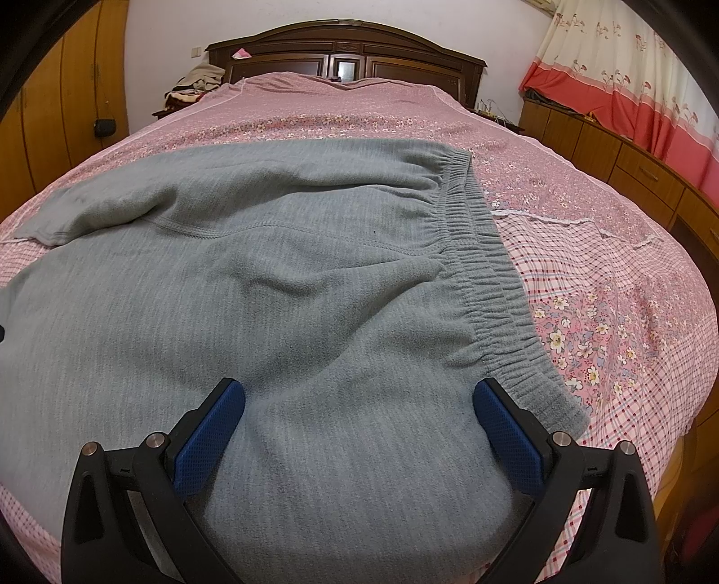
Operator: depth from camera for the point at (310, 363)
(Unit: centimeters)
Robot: approximately 10 cm
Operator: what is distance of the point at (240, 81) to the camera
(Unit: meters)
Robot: approximately 1.21 m
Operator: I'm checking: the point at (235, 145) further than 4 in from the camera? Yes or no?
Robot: yes
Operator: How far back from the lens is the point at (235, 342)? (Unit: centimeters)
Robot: approximately 10 cm
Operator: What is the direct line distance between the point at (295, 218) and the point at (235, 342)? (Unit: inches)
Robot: approximately 3 in
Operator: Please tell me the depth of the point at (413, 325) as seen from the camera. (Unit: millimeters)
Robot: approximately 115 mm
